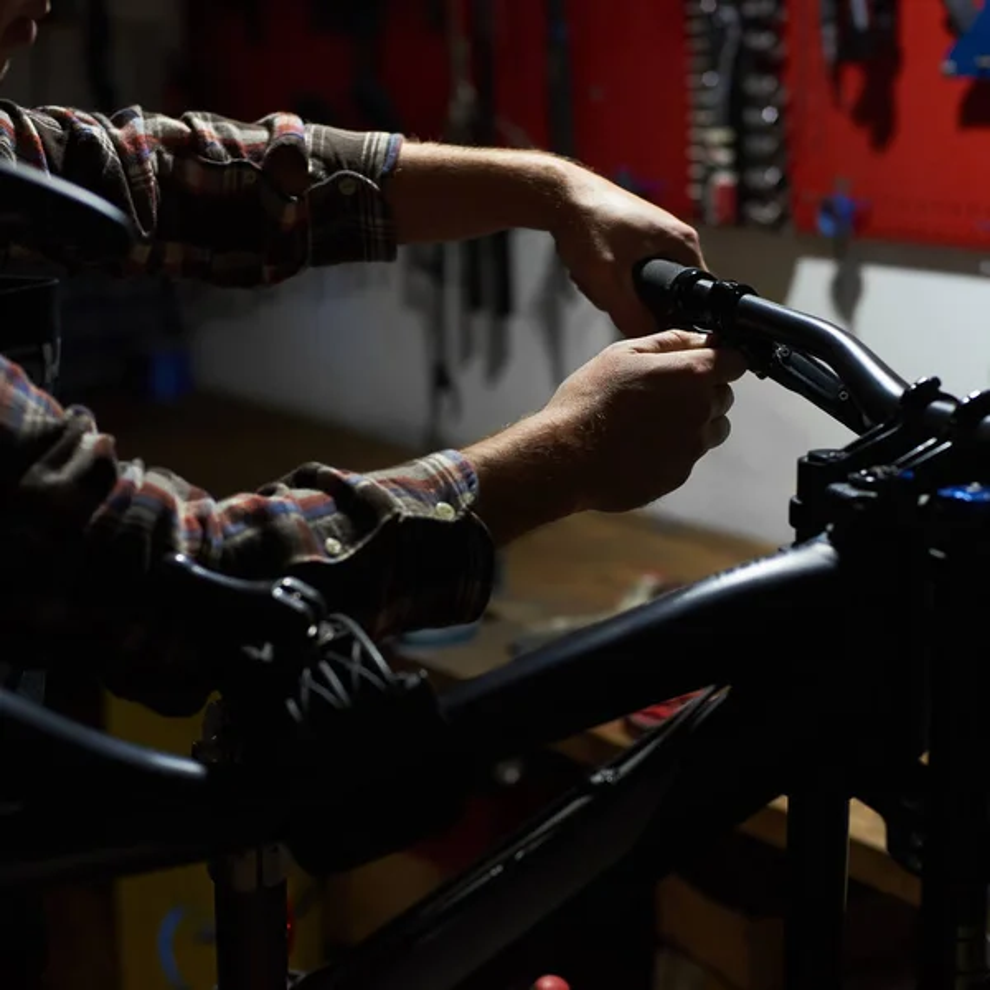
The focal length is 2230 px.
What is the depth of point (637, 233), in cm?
205.1
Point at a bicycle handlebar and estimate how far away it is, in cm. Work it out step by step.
Location: (776, 339)
Endpoints: (637, 269), (944, 421)
Span in the image = √((944 − 637)² + (421 − 269)²) = 343 px
Real span ≈ 27.0 cm
Distance from the camera = focal length × real span / span in the image = 2230 × 27.0 / 343 = 175.5 cm
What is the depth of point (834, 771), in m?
1.545
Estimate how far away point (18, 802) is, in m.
1.382
